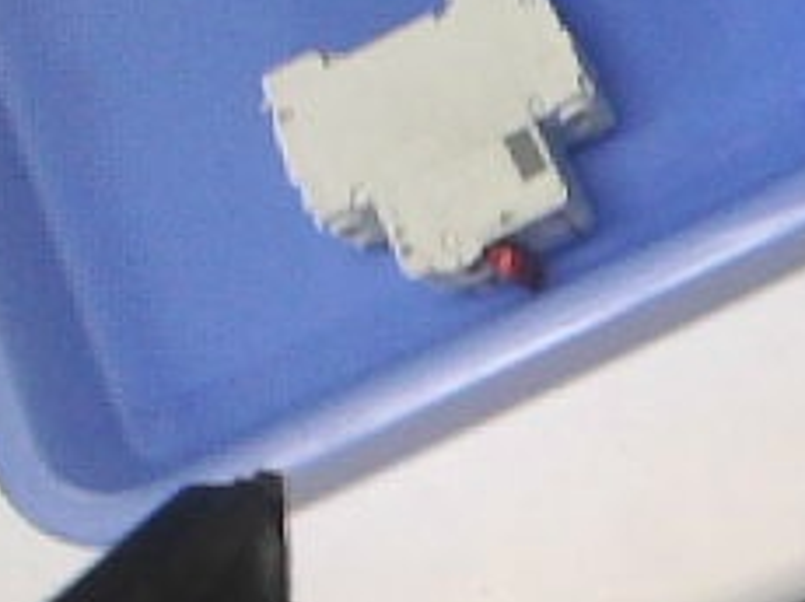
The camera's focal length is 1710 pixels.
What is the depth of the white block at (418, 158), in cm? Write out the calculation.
Actual size ≈ 7.5 cm
Edge pixels: (309, 214), (590, 71)
Size in the image = sqrt((590 - 309)^2 + (214 - 71)^2) = 315 px
Distance from the camera = focal length * actual size / size in the image = 1710 * 7.5 / 315 = 40.7 cm
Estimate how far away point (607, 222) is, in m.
0.431
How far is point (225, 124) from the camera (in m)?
0.458
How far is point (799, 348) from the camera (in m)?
0.419
